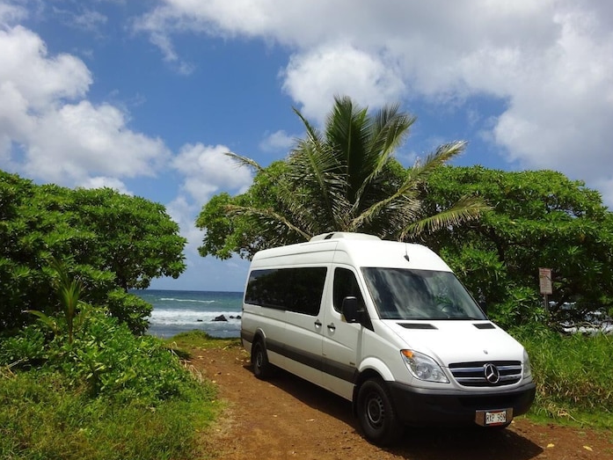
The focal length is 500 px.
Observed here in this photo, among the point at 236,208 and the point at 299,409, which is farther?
the point at 236,208

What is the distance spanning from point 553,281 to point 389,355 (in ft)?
28.5

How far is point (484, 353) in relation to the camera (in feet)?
17.7

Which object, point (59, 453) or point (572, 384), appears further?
point (572, 384)

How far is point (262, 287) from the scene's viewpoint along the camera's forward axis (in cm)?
1000

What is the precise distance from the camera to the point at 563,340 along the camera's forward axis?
29.8ft

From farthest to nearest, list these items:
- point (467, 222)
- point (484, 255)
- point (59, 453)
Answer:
point (467, 222) → point (484, 255) → point (59, 453)

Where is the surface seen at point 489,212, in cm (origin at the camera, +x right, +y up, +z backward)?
(431, 42, -1168)

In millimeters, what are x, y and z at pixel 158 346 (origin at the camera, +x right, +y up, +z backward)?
(-2466, -1951, -8381)

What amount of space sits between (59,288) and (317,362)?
3.84 m

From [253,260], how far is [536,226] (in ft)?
20.6

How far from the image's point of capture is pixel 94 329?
7392mm

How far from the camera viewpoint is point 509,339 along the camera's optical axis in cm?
596

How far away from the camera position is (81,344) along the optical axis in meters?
7.06

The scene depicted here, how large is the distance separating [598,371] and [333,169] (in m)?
8.31

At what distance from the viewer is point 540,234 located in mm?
11077

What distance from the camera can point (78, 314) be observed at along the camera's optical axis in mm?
8011

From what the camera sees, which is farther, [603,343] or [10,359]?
[603,343]

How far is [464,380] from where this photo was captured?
523 centimetres

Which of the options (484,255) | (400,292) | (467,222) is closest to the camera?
(400,292)

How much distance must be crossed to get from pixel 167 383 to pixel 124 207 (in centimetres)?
475

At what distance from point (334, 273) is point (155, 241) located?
4.95 meters

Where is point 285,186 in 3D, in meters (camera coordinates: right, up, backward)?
(-0.61, 1.24, -14.35)
